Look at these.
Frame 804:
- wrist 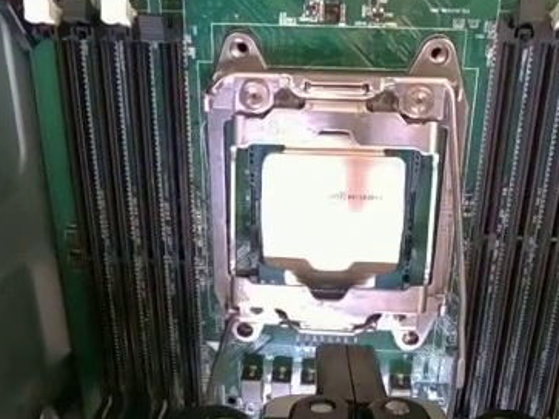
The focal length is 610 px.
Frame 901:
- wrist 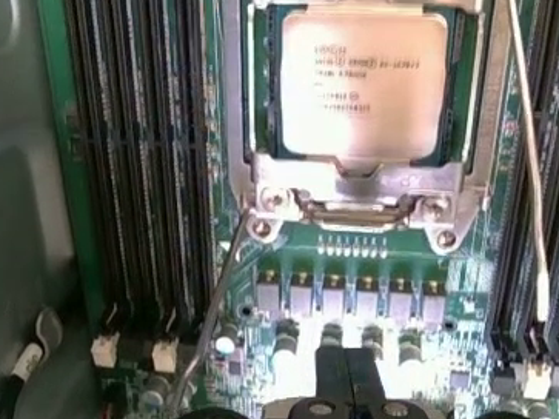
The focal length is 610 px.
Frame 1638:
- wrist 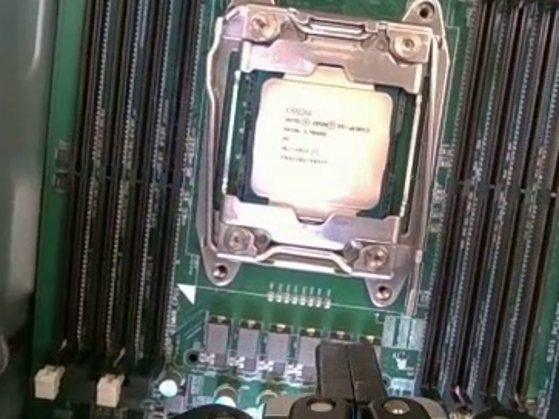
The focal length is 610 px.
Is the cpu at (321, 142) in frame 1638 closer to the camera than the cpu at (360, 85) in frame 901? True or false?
false
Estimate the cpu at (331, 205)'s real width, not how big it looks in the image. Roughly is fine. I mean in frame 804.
about 4 cm
